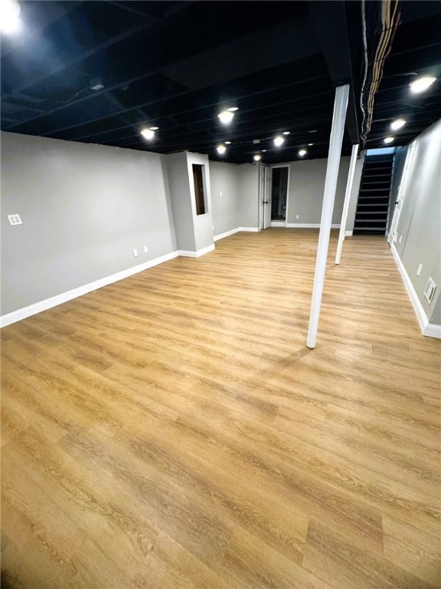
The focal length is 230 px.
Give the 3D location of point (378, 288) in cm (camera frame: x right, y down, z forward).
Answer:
(237, -9, 343)

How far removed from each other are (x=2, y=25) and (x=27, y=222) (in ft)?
7.88

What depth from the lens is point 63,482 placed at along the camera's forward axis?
129cm

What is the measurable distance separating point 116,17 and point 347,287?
364cm

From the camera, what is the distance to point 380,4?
3.52 feet

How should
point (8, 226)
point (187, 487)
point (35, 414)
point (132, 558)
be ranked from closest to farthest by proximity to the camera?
point (132, 558) → point (187, 487) → point (35, 414) → point (8, 226)

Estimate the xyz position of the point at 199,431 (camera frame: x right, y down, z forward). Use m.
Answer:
(-0.14, 0.91, 1.52)

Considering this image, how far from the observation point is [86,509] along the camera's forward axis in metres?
1.17

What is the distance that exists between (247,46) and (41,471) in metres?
2.84

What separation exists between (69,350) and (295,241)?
5845 millimetres

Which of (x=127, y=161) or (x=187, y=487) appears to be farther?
(x=127, y=161)

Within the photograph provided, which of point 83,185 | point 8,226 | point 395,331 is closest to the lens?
point 395,331

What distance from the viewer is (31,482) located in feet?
4.26

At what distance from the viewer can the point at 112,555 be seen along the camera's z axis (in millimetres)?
1004

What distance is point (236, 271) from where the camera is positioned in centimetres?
443

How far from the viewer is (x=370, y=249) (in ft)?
17.9

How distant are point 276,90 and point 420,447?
2.87 meters

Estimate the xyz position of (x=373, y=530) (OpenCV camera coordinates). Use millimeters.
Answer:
(692, 1067, 1038)

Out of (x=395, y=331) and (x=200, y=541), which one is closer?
(x=200, y=541)

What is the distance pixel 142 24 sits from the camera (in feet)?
3.97

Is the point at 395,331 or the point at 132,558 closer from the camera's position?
the point at 132,558

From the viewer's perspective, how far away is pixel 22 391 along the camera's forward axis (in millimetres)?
1928

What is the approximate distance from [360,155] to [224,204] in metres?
3.85
